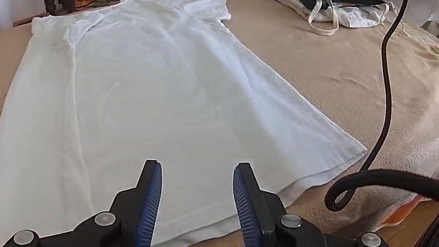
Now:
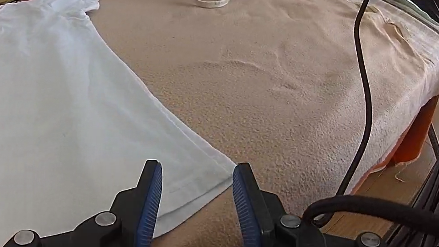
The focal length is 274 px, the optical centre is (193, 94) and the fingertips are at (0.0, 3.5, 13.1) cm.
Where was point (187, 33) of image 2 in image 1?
[309, 52]
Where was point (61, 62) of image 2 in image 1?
[215, 57]
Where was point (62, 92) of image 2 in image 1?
[226, 80]
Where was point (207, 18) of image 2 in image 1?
[321, 43]
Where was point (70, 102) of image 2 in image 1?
[238, 91]
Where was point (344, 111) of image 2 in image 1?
[423, 125]
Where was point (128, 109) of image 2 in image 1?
[285, 101]
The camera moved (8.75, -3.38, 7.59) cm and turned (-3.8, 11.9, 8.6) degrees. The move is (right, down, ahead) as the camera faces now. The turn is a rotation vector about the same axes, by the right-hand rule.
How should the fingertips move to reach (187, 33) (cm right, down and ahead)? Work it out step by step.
Same point in image 1: (309, 52)
Lens distortion: too large to triangulate
Estimated depth ≈ 32.2 cm
Right of the camera ≈ -0.7 cm
Down from the camera ≈ -7.4 cm
Offset = (right, down, depth) − fingertips = (-0.7, -7.4, 32.2) − (0.0, 3.5, 13.1) = (-0.7, -10.9, 19.1) cm
Between the fingers? no
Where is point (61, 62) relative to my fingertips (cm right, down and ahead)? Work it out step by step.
Same point in image 1: (215, 57)
Lens distortion: too large to triangulate
Estimated depth ≈ 26.3 cm
Right of the camera ≈ -13.9 cm
Down from the camera ≈ -3.5 cm
Offset = (right, down, depth) − fingertips = (-13.9, -3.5, 26.3) − (0.0, 3.5, 13.1) = (-13.9, -7.0, 13.2) cm
Between the fingers? no
